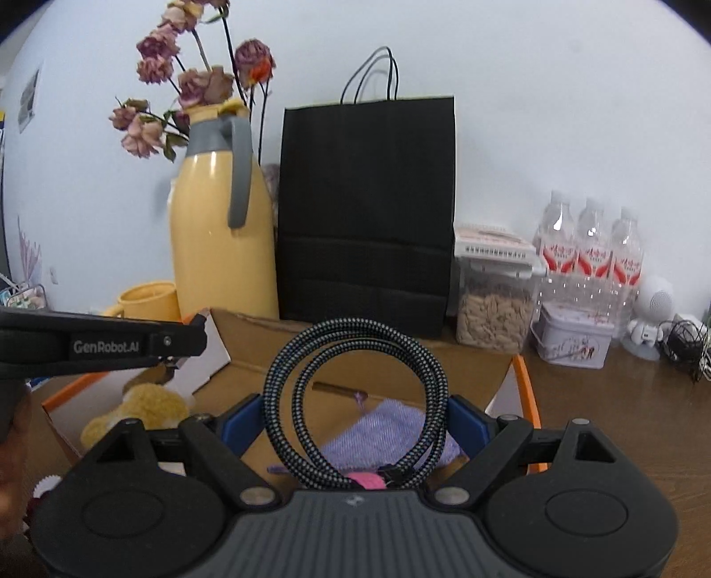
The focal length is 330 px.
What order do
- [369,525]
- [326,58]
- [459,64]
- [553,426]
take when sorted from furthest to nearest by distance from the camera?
[326,58]
[459,64]
[553,426]
[369,525]

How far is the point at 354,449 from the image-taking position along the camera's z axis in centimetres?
24.6

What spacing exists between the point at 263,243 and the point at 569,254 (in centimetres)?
42.4

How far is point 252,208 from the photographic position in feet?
1.16

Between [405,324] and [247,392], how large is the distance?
230 millimetres

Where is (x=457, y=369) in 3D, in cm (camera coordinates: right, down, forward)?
(8.9, 4.3, 28.2)

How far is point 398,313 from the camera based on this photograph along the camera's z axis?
44.9 cm

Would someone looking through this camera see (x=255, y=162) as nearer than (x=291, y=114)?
Yes

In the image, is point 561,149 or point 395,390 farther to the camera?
point 561,149

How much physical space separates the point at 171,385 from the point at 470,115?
1.778 ft

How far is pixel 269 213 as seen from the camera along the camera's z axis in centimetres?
39.3

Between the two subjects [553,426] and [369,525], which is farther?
[553,426]

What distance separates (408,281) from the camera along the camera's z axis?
0.43 m

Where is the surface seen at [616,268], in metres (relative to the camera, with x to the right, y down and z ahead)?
(0.392, -0.079, 0.380)

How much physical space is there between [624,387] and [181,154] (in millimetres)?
925

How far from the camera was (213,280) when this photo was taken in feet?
1.18

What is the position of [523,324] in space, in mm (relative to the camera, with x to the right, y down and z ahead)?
(213, 4, 385)

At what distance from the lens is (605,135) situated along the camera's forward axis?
1.149ft

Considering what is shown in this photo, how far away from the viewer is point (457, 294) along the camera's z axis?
1.404ft

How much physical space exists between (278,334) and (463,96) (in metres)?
0.45

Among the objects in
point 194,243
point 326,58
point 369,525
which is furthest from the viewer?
point 326,58

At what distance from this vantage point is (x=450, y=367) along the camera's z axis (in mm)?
283

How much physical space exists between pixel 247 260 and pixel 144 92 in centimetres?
70.2
